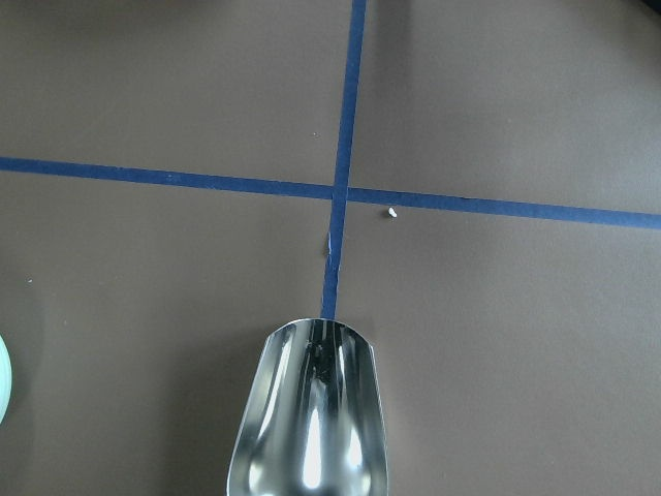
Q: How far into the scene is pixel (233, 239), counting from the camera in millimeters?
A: 338 mm.
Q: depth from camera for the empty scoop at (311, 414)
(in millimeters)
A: 304 mm.
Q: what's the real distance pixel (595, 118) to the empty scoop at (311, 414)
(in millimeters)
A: 282 mm.
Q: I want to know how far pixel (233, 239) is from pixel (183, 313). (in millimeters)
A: 63 mm.
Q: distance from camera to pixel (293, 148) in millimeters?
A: 341 mm.
